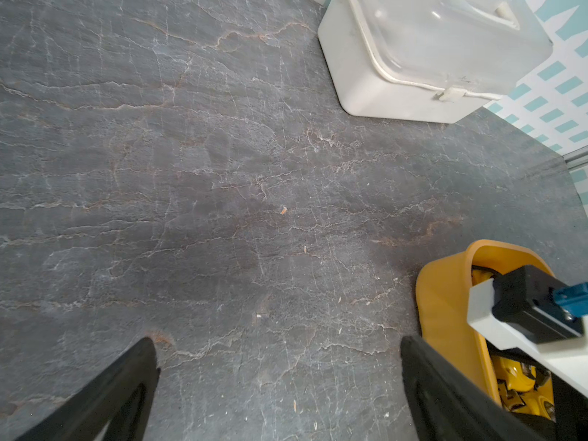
Q1. What's the camera's distance to the point at (321, 126)? Tell me briefly.
A1. I'd estimate 291 mm.

Q2. Estimate the camera's range to the point at (246, 400). Tell me briefly.
A2. Looks like 173 mm.

Q3. How far into the scene is the point at (124, 51), counting from the camera? Tell me briefly.
A3. Around 206 mm.

Q4. please estimate depth for the point at (236, 400)
Tell me briefly.
A4. Close to 170 mm.

Q5. The point at (194, 35) or the point at (169, 248), farther from camera? Tell me briefly.
A5. The point at (194, 35) sits farther back.

Q6. What's the distance to the point at (545, 226) from the camera position? Tell me briefly.
A6. Looks like 474 mm.

